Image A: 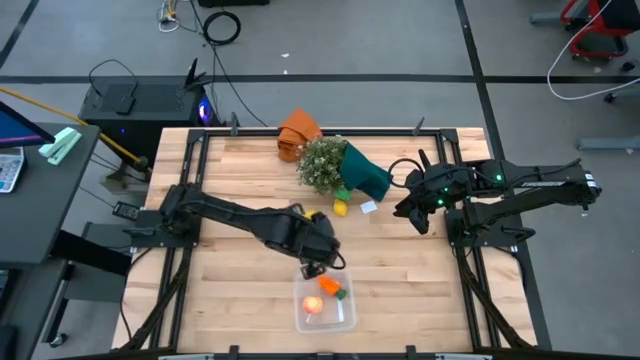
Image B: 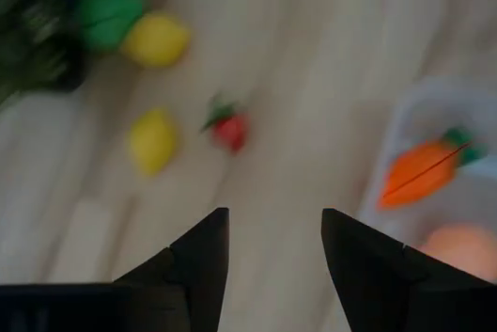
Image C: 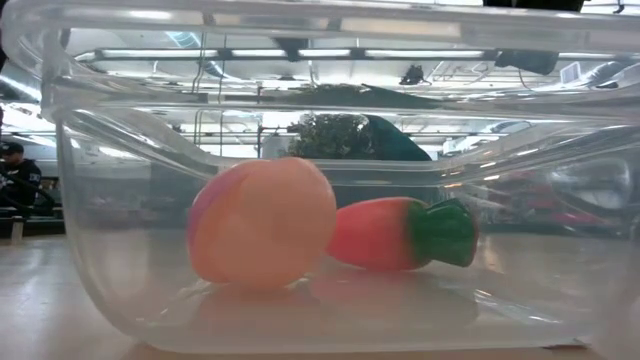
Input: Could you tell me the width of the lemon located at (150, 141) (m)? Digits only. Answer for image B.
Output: 0.048
